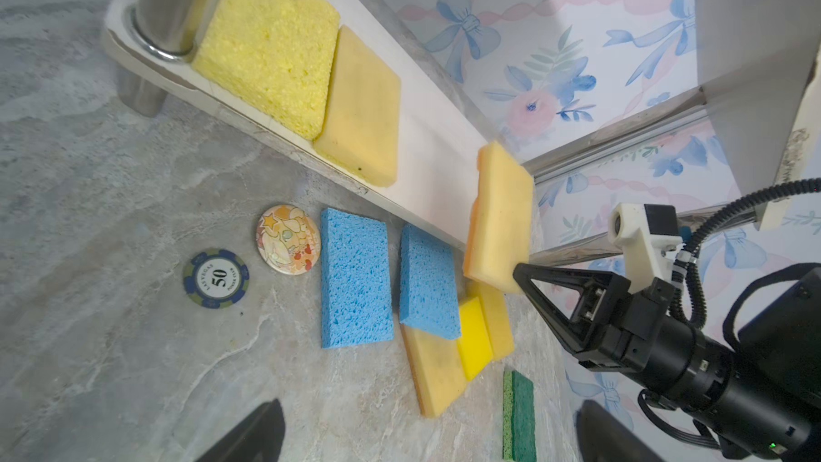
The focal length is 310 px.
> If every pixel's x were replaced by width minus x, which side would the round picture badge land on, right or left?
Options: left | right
right
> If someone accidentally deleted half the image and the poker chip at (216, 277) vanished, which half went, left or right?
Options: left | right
left
